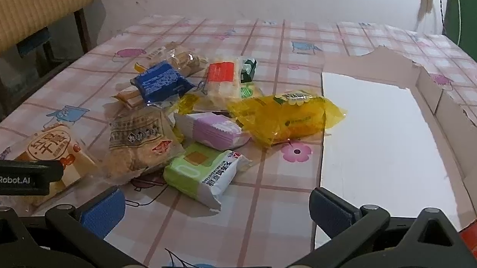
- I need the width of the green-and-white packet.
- The width of the green-and-white packet is 53 mm.
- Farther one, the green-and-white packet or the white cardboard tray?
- Looking at the green-and-white packet and the white cardboard tray, the one further back is the white cardboard tray.
